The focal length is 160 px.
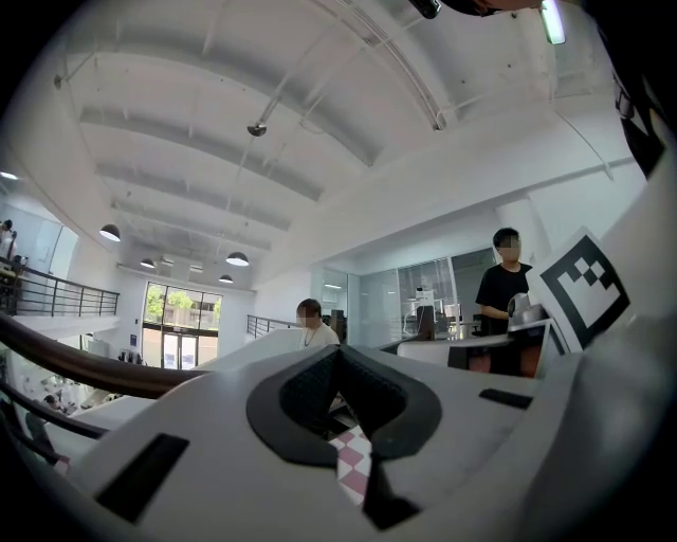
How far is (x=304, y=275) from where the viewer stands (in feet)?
12.53

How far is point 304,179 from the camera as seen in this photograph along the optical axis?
10.027 ft

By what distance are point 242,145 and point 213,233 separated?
320.2 centimetres

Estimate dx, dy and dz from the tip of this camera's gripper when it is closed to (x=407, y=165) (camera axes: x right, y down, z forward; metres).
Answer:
(0.975, -1.518, 1.811)

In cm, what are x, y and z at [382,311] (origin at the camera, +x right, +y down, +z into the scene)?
(120.1, 115.7, 417.1)

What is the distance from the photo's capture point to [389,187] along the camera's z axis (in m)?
2.10

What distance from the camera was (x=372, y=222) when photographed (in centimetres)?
221.7

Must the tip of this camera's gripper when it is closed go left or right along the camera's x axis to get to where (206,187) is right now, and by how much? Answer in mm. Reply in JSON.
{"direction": "left", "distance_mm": 3113}

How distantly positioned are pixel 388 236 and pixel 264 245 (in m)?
4.63

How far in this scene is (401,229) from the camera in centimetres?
184.2

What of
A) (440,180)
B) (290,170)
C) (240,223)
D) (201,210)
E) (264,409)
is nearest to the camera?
(264,409)

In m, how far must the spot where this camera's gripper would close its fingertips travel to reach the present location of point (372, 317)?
4.56

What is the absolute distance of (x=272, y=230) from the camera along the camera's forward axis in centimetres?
464.2

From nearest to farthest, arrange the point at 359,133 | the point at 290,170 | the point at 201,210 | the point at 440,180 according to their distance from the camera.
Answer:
the point at 440,180 < the point at 359,133 < the point at 290,170 < the point at 201,210

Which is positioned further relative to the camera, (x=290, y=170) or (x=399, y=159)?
(x=290, y=170)

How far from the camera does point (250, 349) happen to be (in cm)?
163.9

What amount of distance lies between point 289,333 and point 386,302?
9.465 ft

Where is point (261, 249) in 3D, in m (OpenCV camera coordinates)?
(-2.660, -0.696, 5.241)

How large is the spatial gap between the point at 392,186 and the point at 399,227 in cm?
68.2

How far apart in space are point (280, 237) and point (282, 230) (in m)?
0.46

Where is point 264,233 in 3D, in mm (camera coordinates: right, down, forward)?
(-2343, -1149, 4796)

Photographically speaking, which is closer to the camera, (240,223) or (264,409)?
(264,409)

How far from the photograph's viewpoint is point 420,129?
68.80 inches

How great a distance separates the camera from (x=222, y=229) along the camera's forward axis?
429.7cm

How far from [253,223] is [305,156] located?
8.775ft

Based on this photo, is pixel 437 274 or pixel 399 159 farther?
pixel 437 274

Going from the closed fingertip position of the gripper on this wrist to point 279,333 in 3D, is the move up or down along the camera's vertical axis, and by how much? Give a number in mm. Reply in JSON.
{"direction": "down", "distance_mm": 796}
